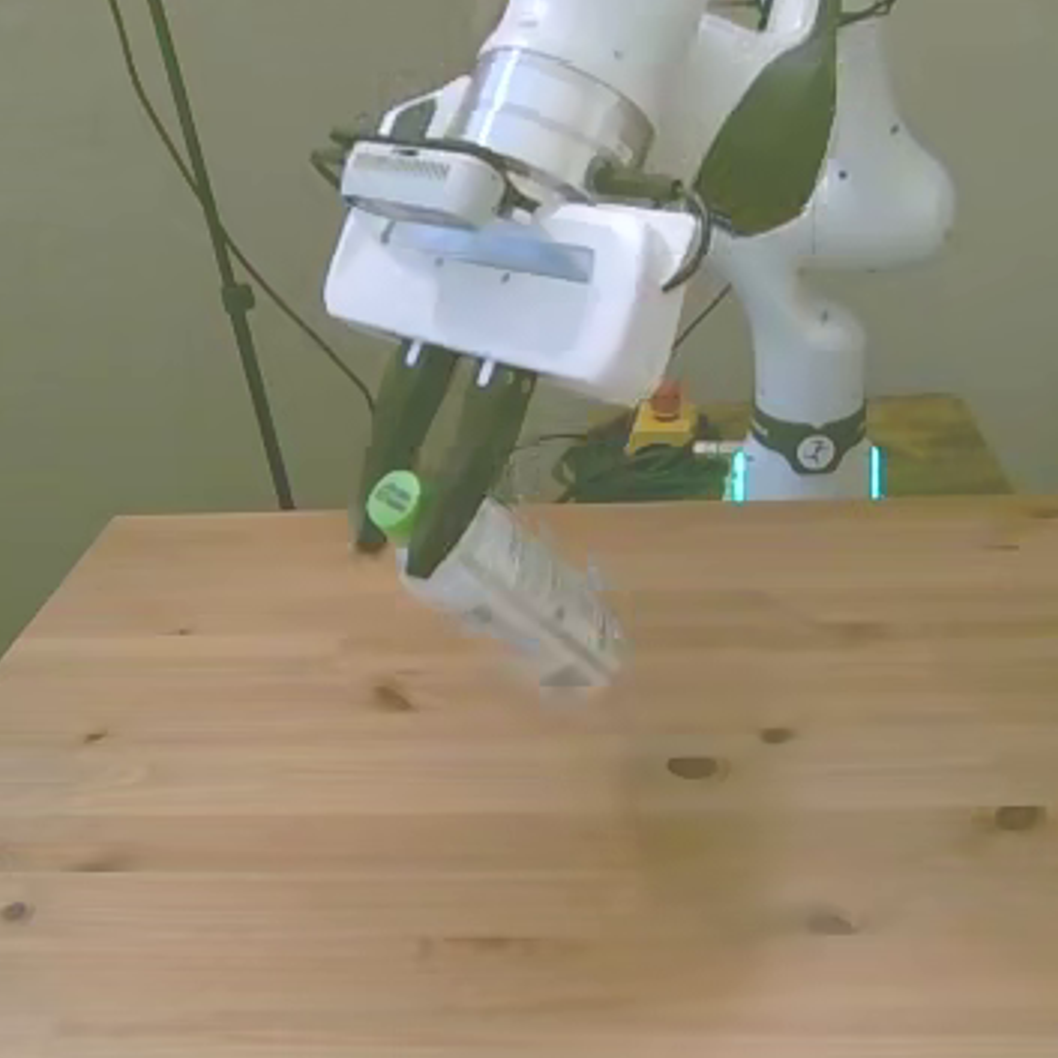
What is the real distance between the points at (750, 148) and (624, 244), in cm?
14.7
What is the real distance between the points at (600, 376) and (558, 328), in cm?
3.1
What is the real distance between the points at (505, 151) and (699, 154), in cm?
13.4
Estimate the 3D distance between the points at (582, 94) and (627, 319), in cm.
10.8
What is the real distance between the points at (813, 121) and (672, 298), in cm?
16.6
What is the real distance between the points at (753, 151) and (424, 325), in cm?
19.0
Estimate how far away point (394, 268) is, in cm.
55.6
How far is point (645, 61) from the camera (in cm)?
51.5
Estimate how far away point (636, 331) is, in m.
0.476
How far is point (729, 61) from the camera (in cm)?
58.2
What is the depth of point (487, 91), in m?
0.505
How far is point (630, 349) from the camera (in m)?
0.476
